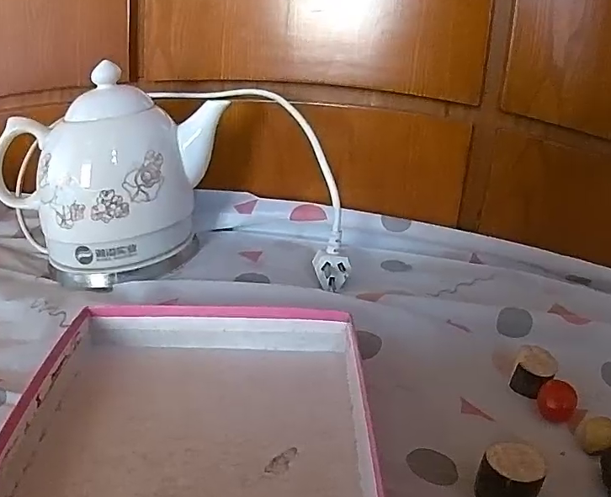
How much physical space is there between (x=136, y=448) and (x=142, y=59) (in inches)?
18.14

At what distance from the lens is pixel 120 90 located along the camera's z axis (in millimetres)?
436

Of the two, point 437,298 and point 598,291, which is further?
point 598,291

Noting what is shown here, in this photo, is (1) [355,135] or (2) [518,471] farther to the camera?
(1) [355,135]

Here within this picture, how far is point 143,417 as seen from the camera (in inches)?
10.86

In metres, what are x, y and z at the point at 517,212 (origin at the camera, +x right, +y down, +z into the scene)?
(0.229, -0.048, 0.536)

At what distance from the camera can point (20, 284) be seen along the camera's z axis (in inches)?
17.11

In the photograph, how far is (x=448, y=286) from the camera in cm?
46.7

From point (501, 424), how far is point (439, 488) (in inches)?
3.09

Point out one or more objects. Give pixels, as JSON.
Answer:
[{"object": "pink tray", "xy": [382, 474]}]

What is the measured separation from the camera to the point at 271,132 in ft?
1.829

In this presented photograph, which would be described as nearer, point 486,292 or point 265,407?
point 265,407

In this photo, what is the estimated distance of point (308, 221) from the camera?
1.763ft

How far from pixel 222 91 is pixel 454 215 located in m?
0.286

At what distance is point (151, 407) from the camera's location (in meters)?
0.285

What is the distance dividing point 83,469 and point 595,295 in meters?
0.495

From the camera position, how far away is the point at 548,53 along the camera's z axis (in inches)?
18.43

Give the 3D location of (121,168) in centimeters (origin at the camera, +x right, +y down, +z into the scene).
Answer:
(-15.2, -7.3, 41.4)
